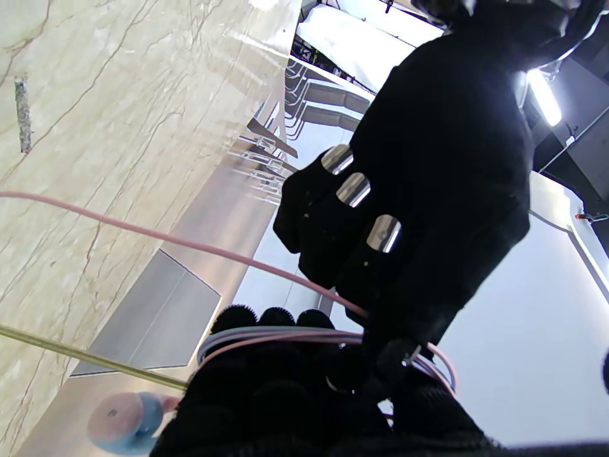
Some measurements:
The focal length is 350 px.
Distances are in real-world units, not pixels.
Find the distance between pixel (104, 114) and pixel (2, 183). A rough figure will do. Spell it out.
Ninety-eight millimetres
Which lies at the greater depth: pixel (2, 183) or pixel (588, 430)?
Pixel (588, 430)
How far is pixel (394, 193) from me, looking through this camera? A rough figure will do. Spell it out.
One hundred thirty-one millimetres
